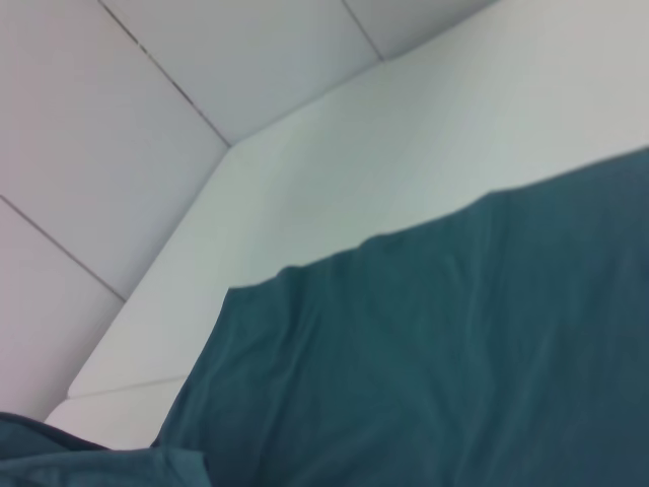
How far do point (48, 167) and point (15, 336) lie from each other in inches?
10.64

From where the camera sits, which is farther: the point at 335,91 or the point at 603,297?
the point at 335,91

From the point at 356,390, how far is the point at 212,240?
525mm

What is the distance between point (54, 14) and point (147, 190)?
0.320m

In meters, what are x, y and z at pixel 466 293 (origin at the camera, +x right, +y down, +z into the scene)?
(0.104, 0.035, 0.467)

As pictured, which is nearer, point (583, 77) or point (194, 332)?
point (583, 77)

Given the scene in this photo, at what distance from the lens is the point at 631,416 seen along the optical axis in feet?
1.060

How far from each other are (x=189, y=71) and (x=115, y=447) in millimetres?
718

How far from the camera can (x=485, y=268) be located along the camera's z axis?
18.47 inches

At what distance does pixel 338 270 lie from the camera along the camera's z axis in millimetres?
623

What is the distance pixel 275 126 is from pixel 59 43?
0.384 metres

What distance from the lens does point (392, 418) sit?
0.427m

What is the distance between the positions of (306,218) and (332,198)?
0.041 m

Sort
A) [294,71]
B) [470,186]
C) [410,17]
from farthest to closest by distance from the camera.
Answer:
[294,71]
[410,17]
[470,186]

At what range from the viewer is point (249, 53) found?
1.067 meters

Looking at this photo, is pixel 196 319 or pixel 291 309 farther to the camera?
pixel 196 319

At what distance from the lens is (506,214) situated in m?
0.498

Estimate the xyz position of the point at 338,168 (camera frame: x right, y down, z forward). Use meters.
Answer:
(0.010, -0.104, 0.817)

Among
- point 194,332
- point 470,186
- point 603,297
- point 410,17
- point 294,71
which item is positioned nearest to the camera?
point 603,297

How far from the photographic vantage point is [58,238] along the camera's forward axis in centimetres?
99.8

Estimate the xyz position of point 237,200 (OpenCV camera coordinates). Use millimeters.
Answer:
(-151, -77, 1005)

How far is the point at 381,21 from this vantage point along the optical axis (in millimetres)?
942

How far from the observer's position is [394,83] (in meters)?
0.900
